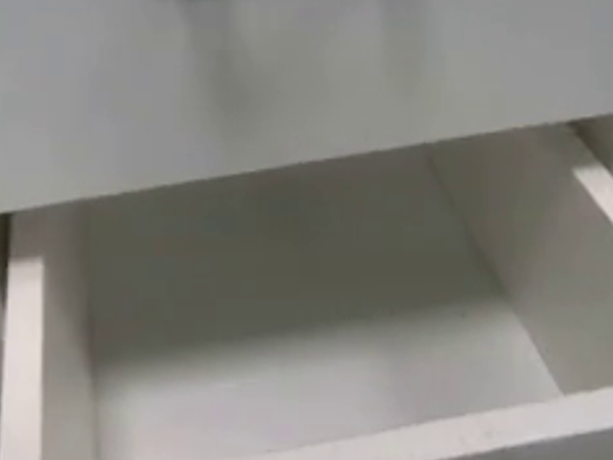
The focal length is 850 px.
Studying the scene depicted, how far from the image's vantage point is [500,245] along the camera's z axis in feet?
1.884

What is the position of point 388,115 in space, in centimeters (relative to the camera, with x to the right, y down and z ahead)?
(3.7, -5.2, 40.7)

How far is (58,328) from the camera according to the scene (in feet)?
1.393

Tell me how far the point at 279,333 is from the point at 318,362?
0.035 metres

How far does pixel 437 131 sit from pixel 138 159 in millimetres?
143

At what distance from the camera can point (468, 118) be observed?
1.373ft

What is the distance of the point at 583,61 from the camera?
414mm

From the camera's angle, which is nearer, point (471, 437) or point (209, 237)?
point (471, 437)

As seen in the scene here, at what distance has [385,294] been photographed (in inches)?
22.78

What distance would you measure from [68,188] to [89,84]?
0.173 feet

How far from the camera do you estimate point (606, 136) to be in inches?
18.59

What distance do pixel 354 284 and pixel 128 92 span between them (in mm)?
263

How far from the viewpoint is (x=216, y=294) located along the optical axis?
0.577 m

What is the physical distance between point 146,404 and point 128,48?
23.3 cm

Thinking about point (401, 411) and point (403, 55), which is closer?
point (403, 55)

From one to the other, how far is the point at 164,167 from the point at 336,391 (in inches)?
7.64

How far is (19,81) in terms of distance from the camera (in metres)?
0.354

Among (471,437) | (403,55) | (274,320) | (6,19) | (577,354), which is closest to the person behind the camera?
(471,437)

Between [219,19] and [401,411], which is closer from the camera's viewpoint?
[219,19]

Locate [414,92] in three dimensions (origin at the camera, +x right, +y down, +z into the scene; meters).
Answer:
(0.049, -0.062, 0.403)

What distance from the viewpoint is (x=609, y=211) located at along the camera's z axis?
17.27 inches

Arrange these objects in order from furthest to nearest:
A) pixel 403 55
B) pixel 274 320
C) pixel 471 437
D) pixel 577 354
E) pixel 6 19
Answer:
pixel 274 320
pixel 577 354
pixel 403 55
pixel 6 19
pixel 471 437

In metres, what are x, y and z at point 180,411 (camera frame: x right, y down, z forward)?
(-0.076, 0.110, 0.501)
